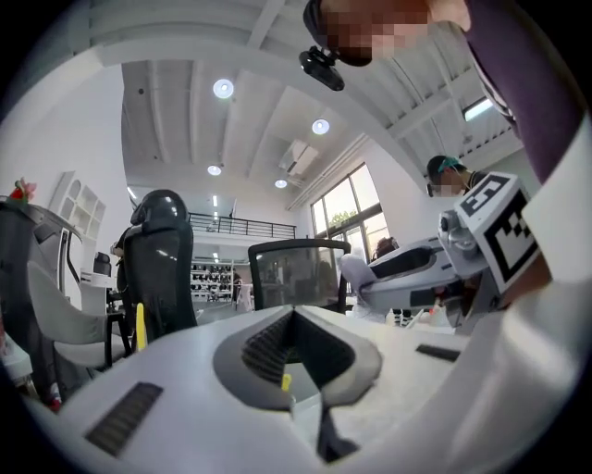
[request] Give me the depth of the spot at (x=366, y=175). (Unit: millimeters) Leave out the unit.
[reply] 4275
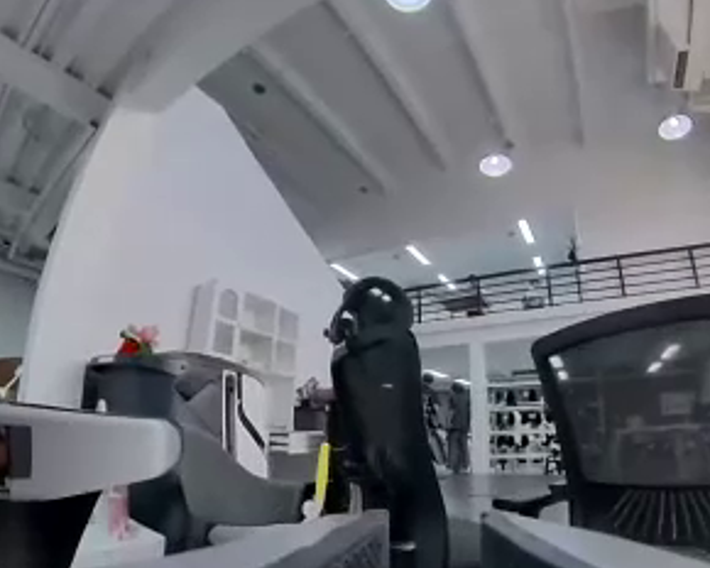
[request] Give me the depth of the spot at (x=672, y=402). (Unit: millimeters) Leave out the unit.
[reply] 448
